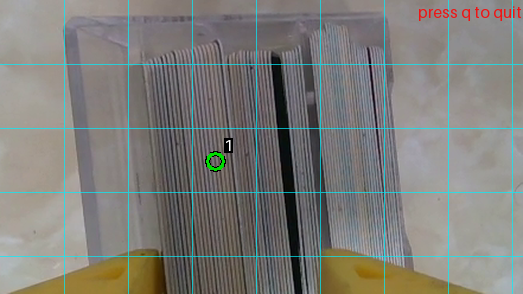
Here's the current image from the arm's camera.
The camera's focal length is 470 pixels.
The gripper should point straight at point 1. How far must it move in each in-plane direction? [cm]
0.6 cm left and 1.1 cm up
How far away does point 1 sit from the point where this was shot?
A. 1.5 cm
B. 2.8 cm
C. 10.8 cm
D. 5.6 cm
C
